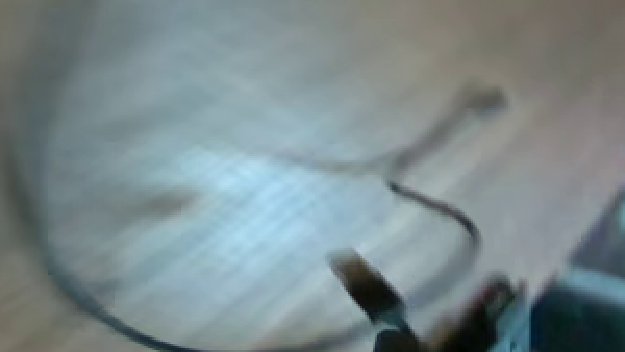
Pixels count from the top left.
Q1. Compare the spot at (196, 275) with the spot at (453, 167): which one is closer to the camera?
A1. The spot at (196, 275)

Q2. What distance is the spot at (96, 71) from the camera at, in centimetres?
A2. Roughly 20.7 centimeters

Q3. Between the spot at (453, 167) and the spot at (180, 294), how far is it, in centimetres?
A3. Roughly 20.8 centimeters

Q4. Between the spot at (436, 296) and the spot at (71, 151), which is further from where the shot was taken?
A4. The spot at (436, 296)

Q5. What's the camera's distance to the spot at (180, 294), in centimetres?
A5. Roughly 26.2 centimeters

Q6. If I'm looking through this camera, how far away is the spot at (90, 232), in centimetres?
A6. Roughly 22.1 centimeters

